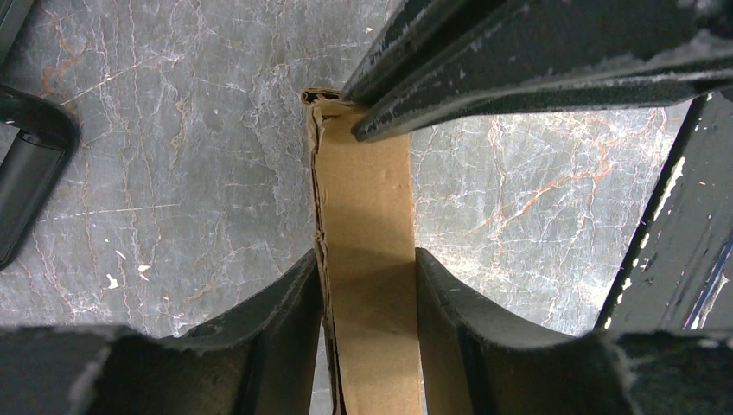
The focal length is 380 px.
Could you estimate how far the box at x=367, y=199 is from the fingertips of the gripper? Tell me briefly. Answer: The gap between the jaw tips and the box at x=367, y=199 is about 3.9 cm.
